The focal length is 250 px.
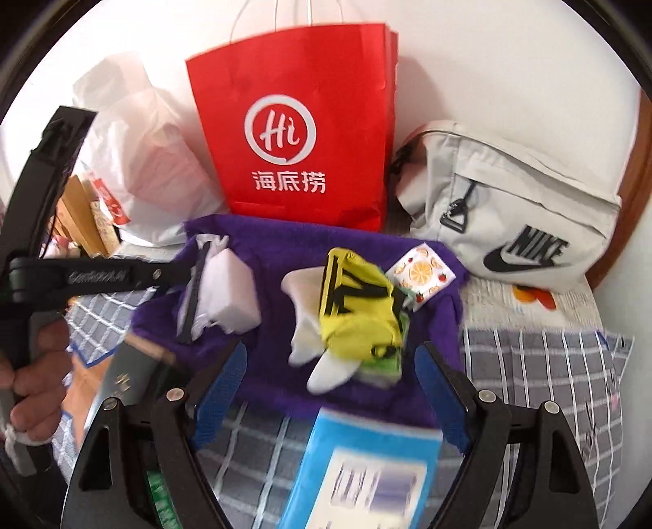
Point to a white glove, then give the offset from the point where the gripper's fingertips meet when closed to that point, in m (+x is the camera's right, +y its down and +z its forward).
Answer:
(301,325), offset (-0.026, 0.005, 0.079)

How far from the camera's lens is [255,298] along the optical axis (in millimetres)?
262

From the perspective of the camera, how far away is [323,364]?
0.192m

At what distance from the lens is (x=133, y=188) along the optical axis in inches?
9.29

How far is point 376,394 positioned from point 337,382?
1.71 inches

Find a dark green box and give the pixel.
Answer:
(130, 378)

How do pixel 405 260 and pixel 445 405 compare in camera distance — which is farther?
pixel 405 260

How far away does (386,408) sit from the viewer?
19.3cm

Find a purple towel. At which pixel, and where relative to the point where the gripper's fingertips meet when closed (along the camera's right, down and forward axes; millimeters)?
(277, 321), offset (-58, 10, 129)

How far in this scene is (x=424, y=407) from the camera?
0.573ft

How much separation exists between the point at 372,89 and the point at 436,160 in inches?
4.17

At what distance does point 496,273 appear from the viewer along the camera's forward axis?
268mm

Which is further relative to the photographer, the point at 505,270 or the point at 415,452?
the point at 505,270

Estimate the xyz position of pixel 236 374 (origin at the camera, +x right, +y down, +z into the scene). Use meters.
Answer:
(-0.039, 0.040, 0.094)

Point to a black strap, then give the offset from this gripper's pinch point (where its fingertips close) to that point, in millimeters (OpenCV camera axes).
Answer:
(191, 301), offset (-166, -8, 133)

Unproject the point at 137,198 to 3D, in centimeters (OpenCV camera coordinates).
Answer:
(-25.9, -10.5, 25.0)

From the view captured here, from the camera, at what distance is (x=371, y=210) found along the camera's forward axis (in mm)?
292

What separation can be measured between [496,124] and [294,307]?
38.1cm

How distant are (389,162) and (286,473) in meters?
0.356

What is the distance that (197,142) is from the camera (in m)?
0.359

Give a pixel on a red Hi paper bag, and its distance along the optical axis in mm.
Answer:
(301,134), 234 mm

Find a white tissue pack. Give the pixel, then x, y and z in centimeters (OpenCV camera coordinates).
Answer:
(232, 289), at (-9.4, 1.2, 22.6)

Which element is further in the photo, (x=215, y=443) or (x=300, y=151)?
(x=300, y=151)
